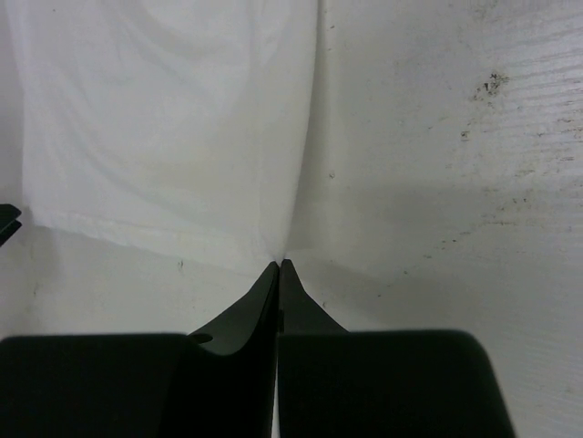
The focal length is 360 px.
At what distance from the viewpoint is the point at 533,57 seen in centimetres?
11.7

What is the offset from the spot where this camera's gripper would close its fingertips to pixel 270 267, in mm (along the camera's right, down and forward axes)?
(-4, -2, -10)

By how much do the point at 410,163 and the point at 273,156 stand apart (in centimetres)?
6.9

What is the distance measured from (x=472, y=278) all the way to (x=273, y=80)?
0.13 m

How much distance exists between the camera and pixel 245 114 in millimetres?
188

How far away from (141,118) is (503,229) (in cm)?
22.1

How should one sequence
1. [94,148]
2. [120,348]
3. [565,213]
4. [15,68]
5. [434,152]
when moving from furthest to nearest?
[15,68]
[94,148]
[434,152]
[565,213]
[120,348]

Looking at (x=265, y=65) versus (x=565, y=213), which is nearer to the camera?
(x=565, y=213)

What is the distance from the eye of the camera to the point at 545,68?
11.5cm

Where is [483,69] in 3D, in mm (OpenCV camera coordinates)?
(67, -54, 125)

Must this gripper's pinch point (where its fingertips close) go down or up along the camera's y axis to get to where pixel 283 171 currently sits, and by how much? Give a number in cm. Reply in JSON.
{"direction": "up", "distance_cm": 4.5}

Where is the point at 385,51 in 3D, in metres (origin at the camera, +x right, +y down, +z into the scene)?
(0.037, -0.069, 0.143)

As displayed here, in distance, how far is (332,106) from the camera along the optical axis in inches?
6.31

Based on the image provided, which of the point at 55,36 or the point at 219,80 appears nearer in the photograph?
the point at 219,80

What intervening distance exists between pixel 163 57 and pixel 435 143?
17.2 cm

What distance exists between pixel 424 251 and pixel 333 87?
0.08 meters

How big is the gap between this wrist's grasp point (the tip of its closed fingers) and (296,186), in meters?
0.05

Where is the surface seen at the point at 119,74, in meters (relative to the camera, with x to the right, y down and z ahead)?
(-0.120, -0.102, 0.246)

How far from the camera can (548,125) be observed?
0.12 m

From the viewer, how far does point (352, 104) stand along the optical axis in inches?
6.08

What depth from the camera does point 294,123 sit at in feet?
0.56

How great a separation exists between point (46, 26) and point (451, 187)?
345 mm

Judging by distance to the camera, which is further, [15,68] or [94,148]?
[15,68]

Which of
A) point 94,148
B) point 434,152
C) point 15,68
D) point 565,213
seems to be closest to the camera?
point 565,213

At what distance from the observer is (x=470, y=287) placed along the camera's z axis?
138 mm

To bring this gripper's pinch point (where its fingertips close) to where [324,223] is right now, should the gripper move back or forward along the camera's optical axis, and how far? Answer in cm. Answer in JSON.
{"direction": "forward", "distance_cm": 2.2}

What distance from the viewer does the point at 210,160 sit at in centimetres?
20.7
